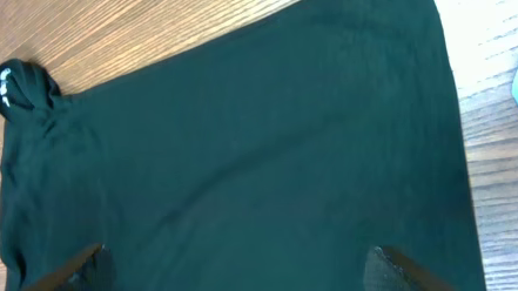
Is 100 millimetres more than the distance from the fingertips to the fabric at column 259, row 157? Answer yes or no.
Answer: No
